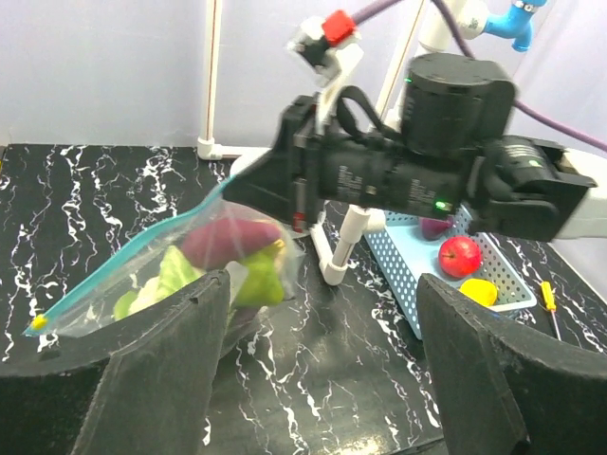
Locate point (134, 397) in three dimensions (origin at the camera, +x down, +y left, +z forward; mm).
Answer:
(32, 32, 79)

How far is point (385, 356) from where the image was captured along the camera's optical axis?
62.1cm

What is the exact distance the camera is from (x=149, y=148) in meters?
0.888

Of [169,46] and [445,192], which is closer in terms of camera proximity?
[445,192]

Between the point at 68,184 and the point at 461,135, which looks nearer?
the point at 461,135

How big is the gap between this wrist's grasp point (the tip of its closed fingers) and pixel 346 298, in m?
0.557

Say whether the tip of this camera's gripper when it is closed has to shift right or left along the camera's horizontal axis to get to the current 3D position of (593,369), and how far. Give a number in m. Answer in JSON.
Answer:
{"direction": "right", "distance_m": 0.038}

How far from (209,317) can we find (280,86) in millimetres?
839

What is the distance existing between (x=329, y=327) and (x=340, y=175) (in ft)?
1.247

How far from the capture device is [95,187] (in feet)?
2.515

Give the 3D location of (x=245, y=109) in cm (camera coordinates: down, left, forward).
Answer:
(-25.8, 12.6, 90.8)

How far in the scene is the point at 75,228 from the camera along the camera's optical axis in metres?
0.683

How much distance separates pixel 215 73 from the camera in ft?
2.551

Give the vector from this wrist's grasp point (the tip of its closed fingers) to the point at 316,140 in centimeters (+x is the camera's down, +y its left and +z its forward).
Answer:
(-8.3, -0.3, 15.4)

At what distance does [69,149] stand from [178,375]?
0.869 meters

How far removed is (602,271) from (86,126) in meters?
1.146

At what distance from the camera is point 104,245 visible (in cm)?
67.1

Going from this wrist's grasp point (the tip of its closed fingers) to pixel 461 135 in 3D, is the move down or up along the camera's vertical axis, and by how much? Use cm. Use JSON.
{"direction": "up", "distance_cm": 8.0}

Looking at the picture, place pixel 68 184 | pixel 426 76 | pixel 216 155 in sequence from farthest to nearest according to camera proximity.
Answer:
pixel 216 155 → pixel 68 184 → pixel 426 76

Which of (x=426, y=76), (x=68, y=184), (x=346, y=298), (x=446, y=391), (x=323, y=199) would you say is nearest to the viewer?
(x=446, y=391)

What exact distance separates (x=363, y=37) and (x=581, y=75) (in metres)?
0.514

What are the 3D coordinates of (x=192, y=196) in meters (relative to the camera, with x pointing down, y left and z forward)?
(-0.059, 0.212, 0.802)

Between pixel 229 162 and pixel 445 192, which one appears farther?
pixel 229 162

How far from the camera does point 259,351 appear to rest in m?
0.587

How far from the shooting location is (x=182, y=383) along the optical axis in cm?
10.4

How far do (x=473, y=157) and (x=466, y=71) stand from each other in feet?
0.201

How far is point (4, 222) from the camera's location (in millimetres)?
664
